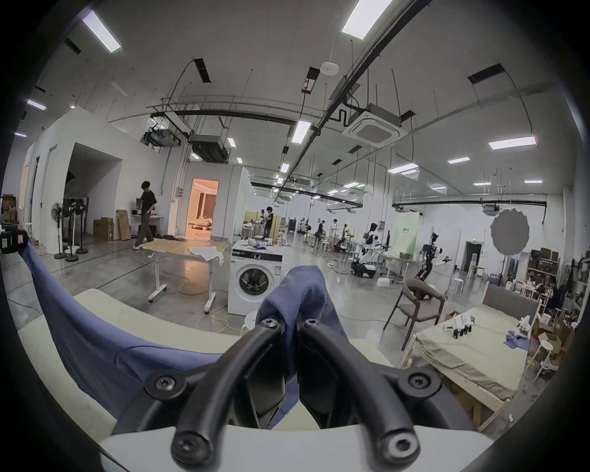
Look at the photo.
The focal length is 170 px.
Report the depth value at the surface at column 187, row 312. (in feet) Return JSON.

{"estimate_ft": 5.6}

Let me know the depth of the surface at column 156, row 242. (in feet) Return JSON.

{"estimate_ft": 6.0}

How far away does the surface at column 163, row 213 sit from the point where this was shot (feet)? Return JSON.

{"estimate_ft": 17.0}

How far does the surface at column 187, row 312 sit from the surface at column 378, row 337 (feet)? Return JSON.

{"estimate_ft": 7.8}

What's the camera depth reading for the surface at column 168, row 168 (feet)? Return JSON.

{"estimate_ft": 16.6}

